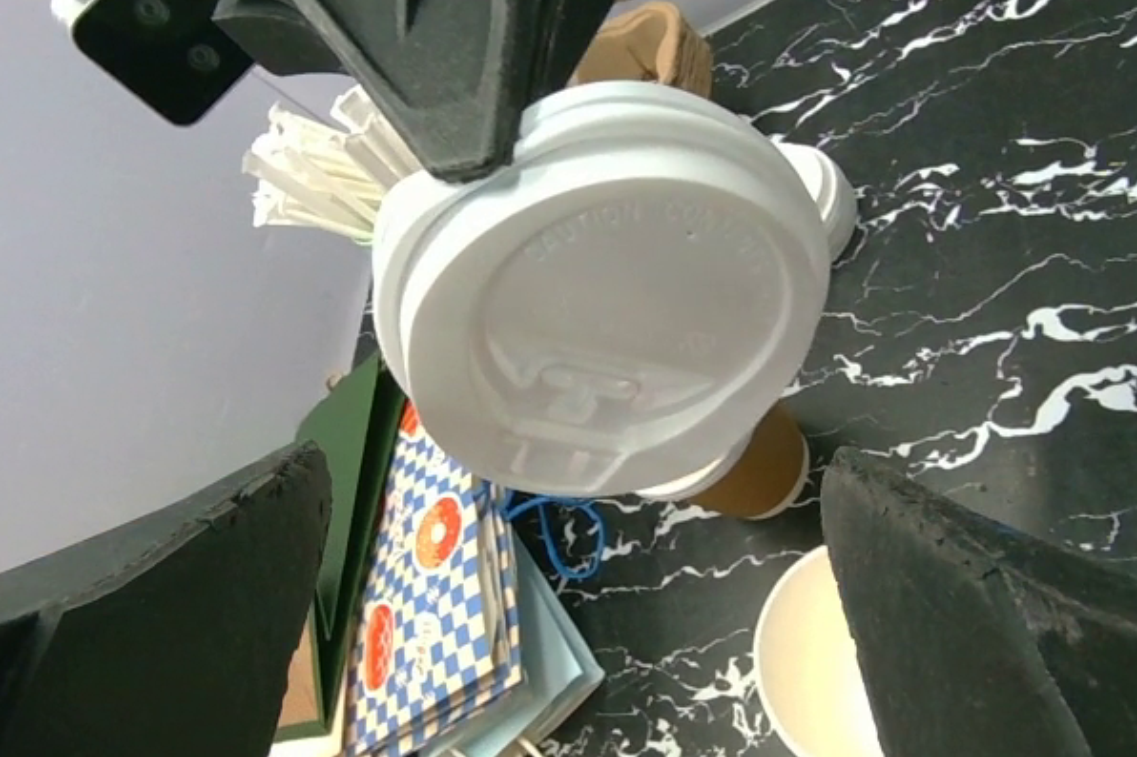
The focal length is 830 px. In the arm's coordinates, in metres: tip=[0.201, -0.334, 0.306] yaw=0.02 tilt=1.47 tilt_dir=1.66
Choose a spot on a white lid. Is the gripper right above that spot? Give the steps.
White lid: pixel (599, 285)
Going straight down, the gripper lands at: (1010, 698)
Error right in the image ≈ 0.017 m (measured parallel to the ground, though from here the point appears left of the landing spot)
Error up in the image ≈ 0.022 m
Image right, in the arm's axes = (cos(yaw), sin(yaw)) = (cos(0.02), sin(0.02)) = (1.000, 0.020)
Image up, in the arm's axes = (-sin(yaw), cos(yaw)) = (-0.020, 1.000)
Move = error right * image right + error up * image up = 0.017 * (1.000, 0.020) + 0.022 * (-0.020, 1.000) = (0.017, 0.022) m
Goal = tip + move = (0.201, -0.334) + (0.017, 0.022) = (0.218, -0.312) m
Length of the move = sqrt(0.017^2 + 0.022^2) = 0.028 m
Lined up (within 0.02 m)? 0.028 >= 0.02, so no
